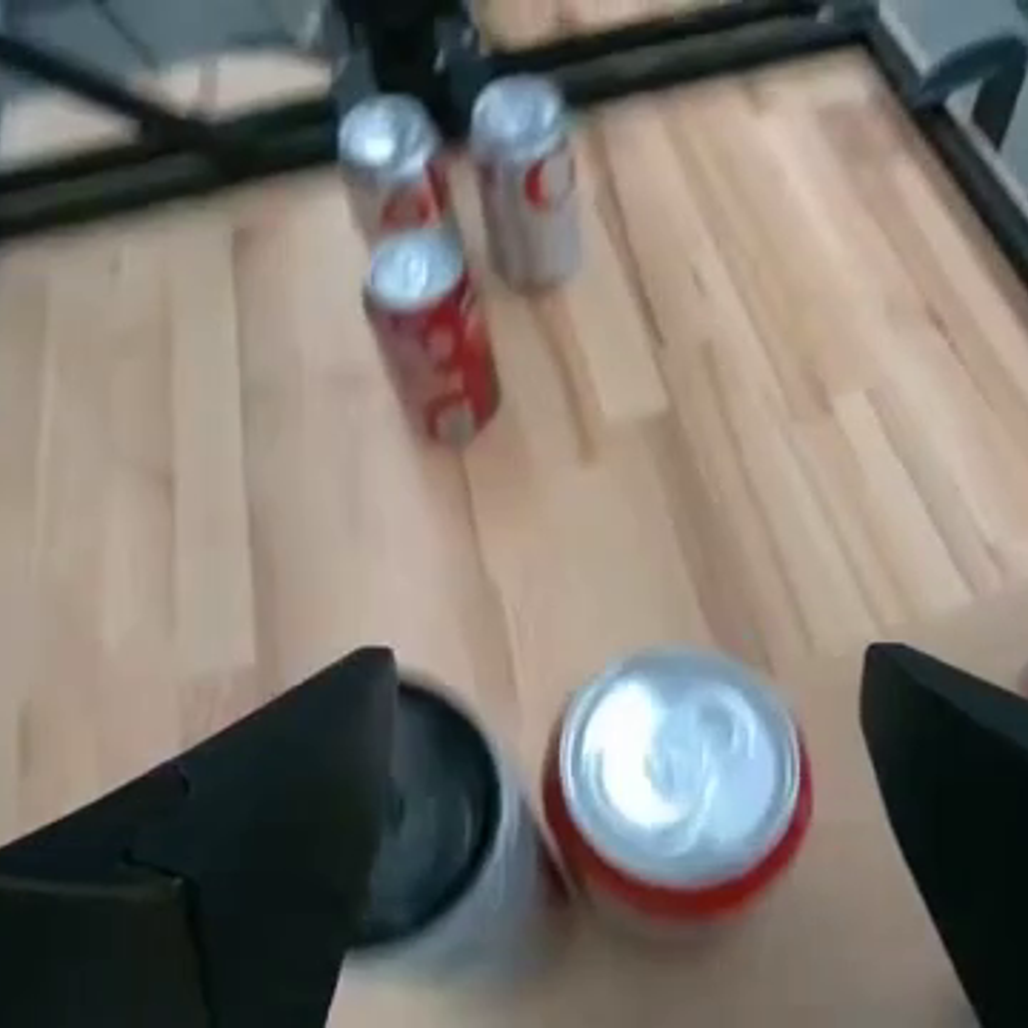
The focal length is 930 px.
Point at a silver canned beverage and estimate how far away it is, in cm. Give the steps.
Pixel: (518, 118)
Endpoints: (513, 78), (539, 285)
Apparent size = √((539 − 513)² + (285 − 78)²) = 209 px
True size ≈ 13.0 cm
Depth = focal length × true size / apparent size = 930 × 13.0 / 209 = 57.8 cm
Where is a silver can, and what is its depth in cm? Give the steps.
Pixel: (398, 189)
Endpoints: (342, 174), (438, 156)
Apparent size = √((438 − 342)² + (174 − 156)²) = 98 px
True size ≈ 5.9 cm
Depth = focal length × true size / apparent size = 930 × 5.9 / 98 = 56.0 cm
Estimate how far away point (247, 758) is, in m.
0.07
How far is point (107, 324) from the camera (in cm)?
67.0
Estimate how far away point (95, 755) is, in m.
0.50
